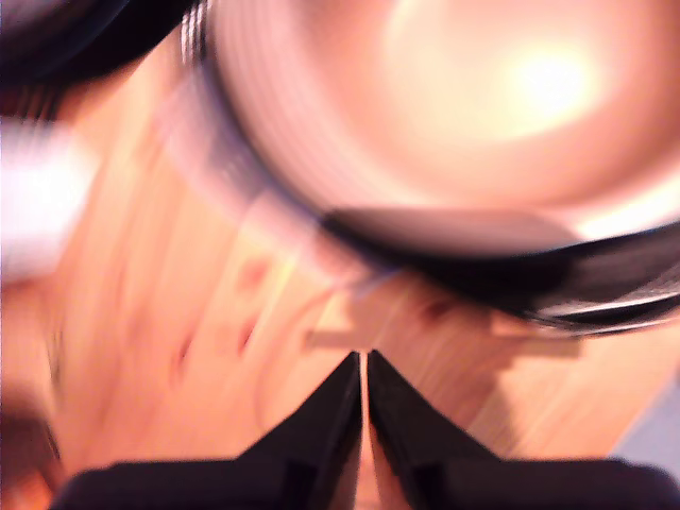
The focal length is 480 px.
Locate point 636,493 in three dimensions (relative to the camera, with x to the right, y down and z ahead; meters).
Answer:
(0.031, 0.026, 0.051)

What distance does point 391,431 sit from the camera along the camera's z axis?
89mm

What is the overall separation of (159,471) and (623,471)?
54mm

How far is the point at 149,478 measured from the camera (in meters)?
0.057

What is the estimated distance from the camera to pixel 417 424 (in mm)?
89

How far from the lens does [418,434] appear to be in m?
0.086

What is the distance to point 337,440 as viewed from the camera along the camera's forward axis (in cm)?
8.8

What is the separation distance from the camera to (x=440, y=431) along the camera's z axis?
8.7cm

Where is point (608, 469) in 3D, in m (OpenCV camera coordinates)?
(0.030, 0.025, 0.055)

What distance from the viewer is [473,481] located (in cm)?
5.4

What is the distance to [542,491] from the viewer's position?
2.06 inches
